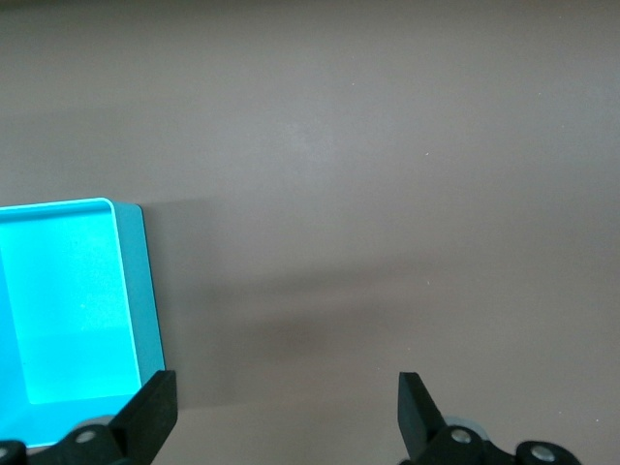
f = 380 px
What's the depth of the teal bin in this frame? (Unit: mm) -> 481 mm
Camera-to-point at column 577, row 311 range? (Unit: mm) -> 568 mm
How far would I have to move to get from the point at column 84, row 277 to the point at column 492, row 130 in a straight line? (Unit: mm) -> 626 mm
